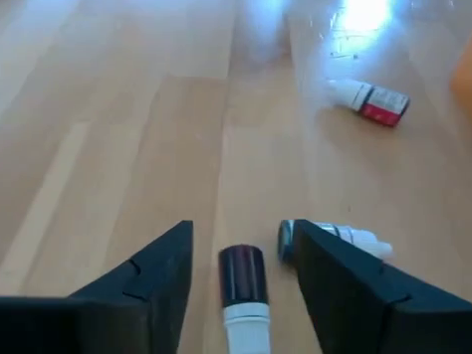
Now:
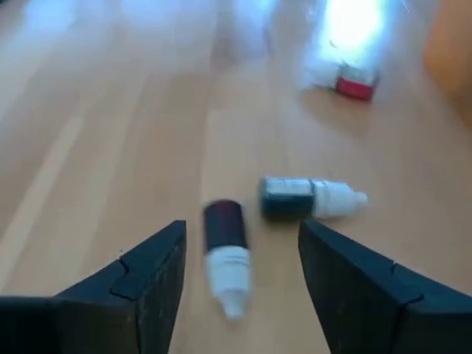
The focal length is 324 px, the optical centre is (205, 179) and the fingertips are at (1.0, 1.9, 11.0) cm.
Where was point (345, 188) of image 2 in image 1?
[370, 237]
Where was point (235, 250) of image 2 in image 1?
[256, 306]
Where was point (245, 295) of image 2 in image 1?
out of view
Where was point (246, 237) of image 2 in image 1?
[266, 290]
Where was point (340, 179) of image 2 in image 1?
[361, 220]
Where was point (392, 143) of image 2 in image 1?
[417, 181]
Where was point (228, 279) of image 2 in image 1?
[249, 343]
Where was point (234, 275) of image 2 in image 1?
[256, 337]
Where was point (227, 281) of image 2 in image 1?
[248, 345]
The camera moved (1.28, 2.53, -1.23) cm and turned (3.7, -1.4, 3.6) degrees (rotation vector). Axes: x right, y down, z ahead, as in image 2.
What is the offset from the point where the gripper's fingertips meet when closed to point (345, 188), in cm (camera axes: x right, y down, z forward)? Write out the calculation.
In image 1: (370, 237)
Lens distortion: small
With the camera's turn undone = (370, 237) rotated by (-3.7, 1.4, -3.6) degrees = (386, 249)
Disparity in y = 249 − 188 = 61 px
Pixels from centre = 249 − 179 = 70 px
Depth = (focal length × move down − pixels from centre × move ahead) ÷ disparity = (324 × 2.53 − 70 × (-1.23)) ÷ 61 = (819.72 − (-86.1)) ÷ 61 = 905.82 ÷ 61 = 14.8 cm
Right of the camera = (x − centre x) × depth ÷ focal length = (345 − 205) × 14.8 ÷ 324 = 6.4 cm
Down from the camera = (y − centre y) × depth ÷ focal length = (188 − 179) × 14.8 ÷ 324 = 0.4 cm
Offset = (right, down, depth) − fingertips = (6.4, 0.4, 14.8) − (1.0, 1.9, 11.0) = (5.4, -1.5, 3.8) cm
Between the fingers? no
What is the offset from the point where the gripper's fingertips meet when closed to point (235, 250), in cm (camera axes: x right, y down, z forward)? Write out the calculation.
In image 1: (256, 306)
Lens distortion: small
With the camera's turn undone = (256, 306) rotated by (-3.7, 1.4, -3.6) degrees = (275, 328)
Disparity in y = 328 − 250 = 78 px
Pixels from centre = 328 − 179 = 149 px
Depth = (focal length × move down − pixels from centre × move ahead) ÷ disparity = (324 × 2.53 − 149 × (-1.23)) ÷ 78 = (819.72 − (-183.27)) ÷ 78 = 1002.99 ÷ 78 = 12.9 cm
Right of the camera = (x − centre x) × depth ÷ focal length = (235 − 205) × 12.9 ÷ 324 = 1.2 cm
Down from the camera = (y − centre y) × depth ÷ focal length = (250 − 179) × 12.9 ÷ 324 = 2.8 cm
Offset = (right, down, depth) − fingertips = (1.2, 2.8, 12.9) − (1.0, 1.9, 11.0) = (0.2, 0.9, 1.9) cm
Between the fingers? maybe
